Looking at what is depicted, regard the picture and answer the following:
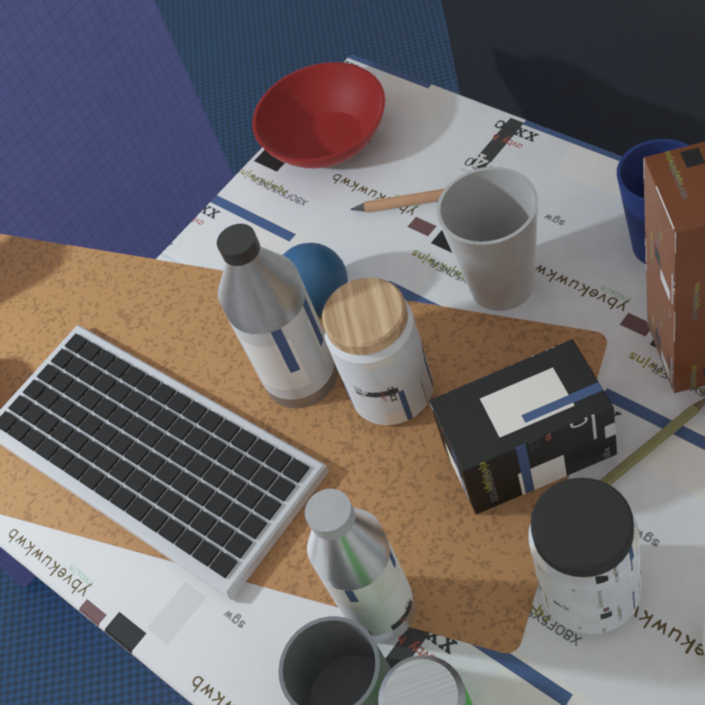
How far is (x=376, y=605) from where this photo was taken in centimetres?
78.9

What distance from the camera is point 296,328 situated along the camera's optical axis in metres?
0.895

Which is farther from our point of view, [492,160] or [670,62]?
[670,62]

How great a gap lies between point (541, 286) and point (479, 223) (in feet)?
0.254

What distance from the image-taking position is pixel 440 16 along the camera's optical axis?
223.3cm

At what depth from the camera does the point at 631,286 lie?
0.971 metres

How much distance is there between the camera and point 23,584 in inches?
67.66

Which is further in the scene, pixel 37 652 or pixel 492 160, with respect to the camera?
pixel 37 652

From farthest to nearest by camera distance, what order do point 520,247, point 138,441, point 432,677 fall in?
1. point 138,441
2. point 520,247
3. point 432,677

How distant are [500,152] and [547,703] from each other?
0.525 metres

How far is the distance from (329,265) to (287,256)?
38 mm

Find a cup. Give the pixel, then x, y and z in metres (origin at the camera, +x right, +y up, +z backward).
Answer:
(490, 218), at (0.118, 0.115, -0.977)

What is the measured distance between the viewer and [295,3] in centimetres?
235.5

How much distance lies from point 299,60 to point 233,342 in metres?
1.349

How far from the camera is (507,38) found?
4.260 ft

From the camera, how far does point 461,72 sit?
1.405 m

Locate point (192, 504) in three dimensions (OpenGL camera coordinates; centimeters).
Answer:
(-12.9, -12.3, -92.6)

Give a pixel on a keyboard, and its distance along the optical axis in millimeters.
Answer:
(159, 458), 959 millimeters

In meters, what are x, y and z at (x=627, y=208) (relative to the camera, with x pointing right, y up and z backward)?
(0.223, 0.117, -0.926)
